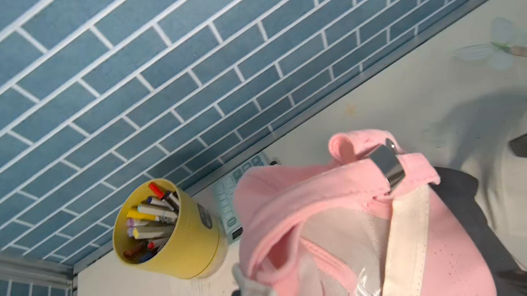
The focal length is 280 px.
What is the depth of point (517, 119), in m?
0.320
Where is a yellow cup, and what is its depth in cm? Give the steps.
Location: (191, 256)
Opposite edges: (123, 204), (214, 271)
Apparent size = sqrt((214 - 123)**2 + (271 - 204)**2) = 113 px
Actual size ~ 17.2 cm
Distance = focal length * actual size / apparent size = 280 * 17.2 / 113 = 42.6 cm
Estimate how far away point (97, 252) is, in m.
0.583
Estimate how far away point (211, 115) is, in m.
0.477
